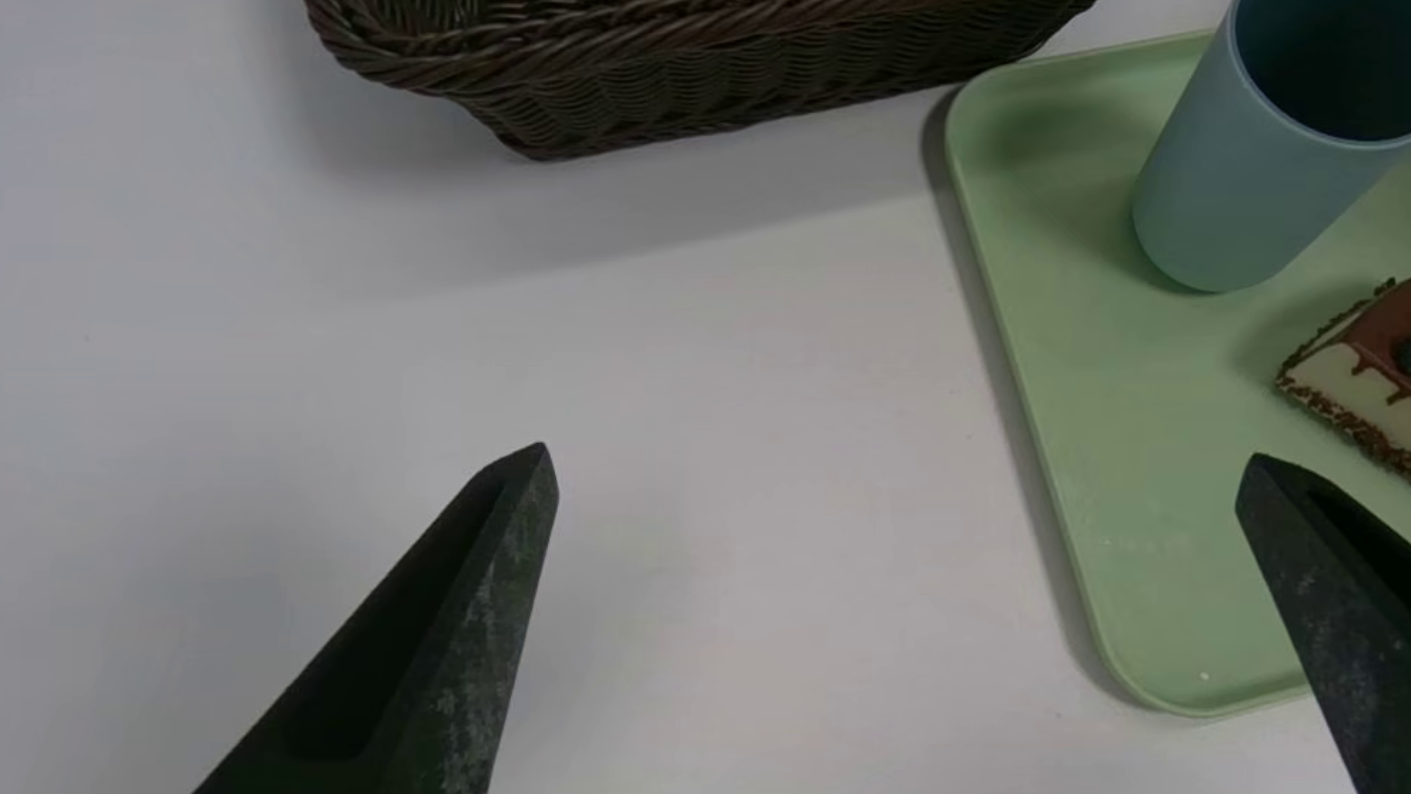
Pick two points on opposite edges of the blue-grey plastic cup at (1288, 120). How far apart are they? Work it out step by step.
Physical size ~ 6.8 cm
Endpoints: (1214, 38), (1359, 198)
Size in the image = sqrt((1359 - 1214)**2 + (198 - 38)**2) = 216 px
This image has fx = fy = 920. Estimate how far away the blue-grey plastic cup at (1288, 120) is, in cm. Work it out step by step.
Depth = focal length * physical size / size in the image = 920 * 6.8 / 216 = 29.0 cm
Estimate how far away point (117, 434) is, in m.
0.34
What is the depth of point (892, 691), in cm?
32.2
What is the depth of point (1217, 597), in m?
0.33
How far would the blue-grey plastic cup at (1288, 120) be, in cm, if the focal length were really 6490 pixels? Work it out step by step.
Depth = focal length * physical size / size in the image = 6490 * 6.8 / 216 = 204.3 cm
